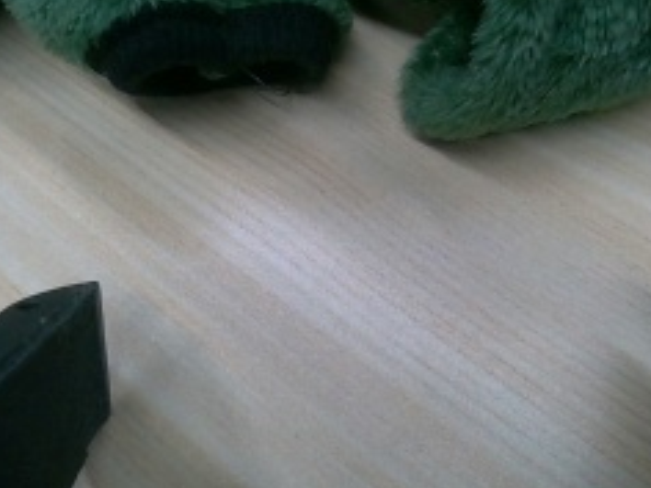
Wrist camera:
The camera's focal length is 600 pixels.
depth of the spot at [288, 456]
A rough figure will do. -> The camera is 4 inches from the spot at [288, 456].
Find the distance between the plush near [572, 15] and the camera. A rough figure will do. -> 4 inches or so.
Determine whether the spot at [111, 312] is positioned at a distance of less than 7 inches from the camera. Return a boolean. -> true
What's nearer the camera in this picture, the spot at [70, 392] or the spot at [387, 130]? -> The spot at [70, 392] is closest.
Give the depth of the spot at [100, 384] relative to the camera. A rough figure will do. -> 3 inches or so.
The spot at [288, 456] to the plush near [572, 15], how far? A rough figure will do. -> Best guess: 3 inches.
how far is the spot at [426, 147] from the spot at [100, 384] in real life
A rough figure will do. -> Close to 3 inches.
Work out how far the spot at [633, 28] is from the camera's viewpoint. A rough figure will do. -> About 4 inches.
